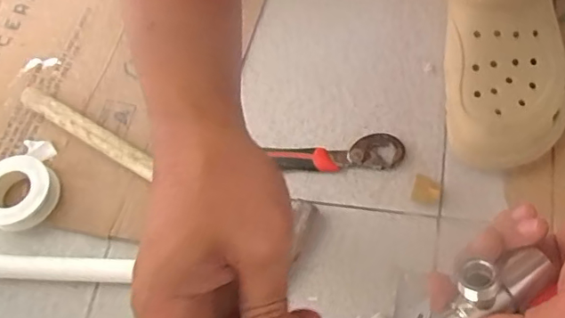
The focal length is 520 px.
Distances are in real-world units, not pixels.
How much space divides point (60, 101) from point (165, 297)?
15.50 inches

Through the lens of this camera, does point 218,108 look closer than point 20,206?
Yes

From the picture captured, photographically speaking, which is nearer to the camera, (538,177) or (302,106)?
(538,177)

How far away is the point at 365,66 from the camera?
52.9cm

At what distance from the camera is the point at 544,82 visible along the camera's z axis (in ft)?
1.41

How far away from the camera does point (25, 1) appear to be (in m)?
0.61

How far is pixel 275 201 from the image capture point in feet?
0.80

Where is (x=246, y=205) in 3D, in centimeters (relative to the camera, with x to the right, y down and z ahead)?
(-1.5, 2.1, 23.8)

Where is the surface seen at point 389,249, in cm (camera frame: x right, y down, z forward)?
(9.8, 8.3, 46.3)

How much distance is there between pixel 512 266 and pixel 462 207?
0.714 feet

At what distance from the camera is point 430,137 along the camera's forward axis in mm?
484

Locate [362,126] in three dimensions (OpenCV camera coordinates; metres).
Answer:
(0.081, -0.032, 0.504)

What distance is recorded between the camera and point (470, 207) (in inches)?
18.09

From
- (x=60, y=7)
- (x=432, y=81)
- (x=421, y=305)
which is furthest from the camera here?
(x=60, y=7)

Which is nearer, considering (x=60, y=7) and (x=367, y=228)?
(x=367, y=228)

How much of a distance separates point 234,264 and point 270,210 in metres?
0.03

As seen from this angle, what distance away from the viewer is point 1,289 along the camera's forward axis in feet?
1.67

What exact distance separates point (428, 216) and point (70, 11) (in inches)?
17.46

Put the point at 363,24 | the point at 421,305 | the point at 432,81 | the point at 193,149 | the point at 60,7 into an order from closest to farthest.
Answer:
the point at 193,149
the point at 421,305
the point at 432,81
the point at 363,24
the point at 60,7

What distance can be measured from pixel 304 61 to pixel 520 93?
0.23 metres

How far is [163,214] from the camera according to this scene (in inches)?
9.49

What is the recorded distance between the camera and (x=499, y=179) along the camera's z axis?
46.2 centimetres

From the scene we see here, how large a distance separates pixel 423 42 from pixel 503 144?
0.16m
